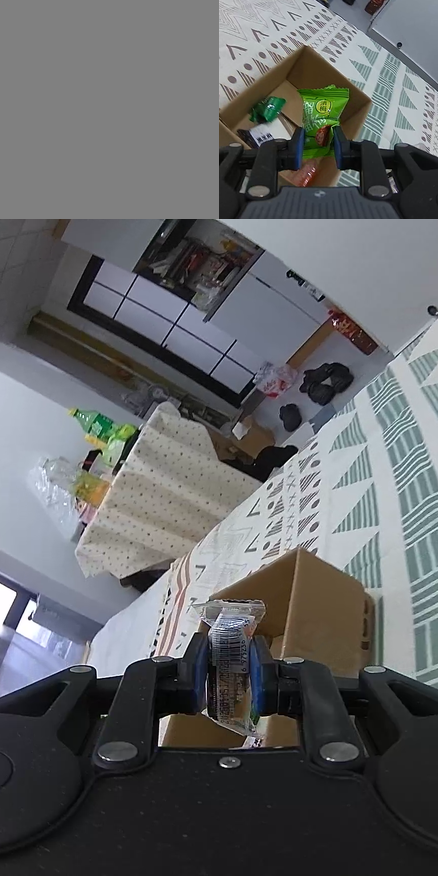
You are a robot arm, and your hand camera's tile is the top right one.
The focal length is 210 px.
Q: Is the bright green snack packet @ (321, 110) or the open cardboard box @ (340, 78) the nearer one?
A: bright green snack packet
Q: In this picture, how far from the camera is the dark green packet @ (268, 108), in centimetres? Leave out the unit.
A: 29.5
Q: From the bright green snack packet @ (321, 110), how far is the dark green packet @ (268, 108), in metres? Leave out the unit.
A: 0.165
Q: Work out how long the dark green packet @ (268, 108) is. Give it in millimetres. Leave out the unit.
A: 62
